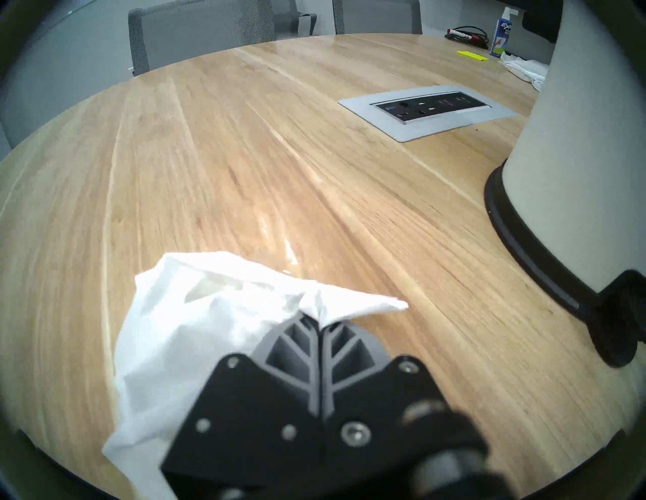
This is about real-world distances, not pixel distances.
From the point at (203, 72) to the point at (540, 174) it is 21 inches.
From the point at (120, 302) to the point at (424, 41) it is 39 inches.
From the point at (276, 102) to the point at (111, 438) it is 14 inches.
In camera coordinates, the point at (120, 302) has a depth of 5 inches.
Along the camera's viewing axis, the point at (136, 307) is 5 inches out.
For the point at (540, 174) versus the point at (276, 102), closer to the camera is the point at (540, 174).
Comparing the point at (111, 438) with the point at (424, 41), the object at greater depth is the point at (424, 41).
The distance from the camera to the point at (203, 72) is 16 inches.
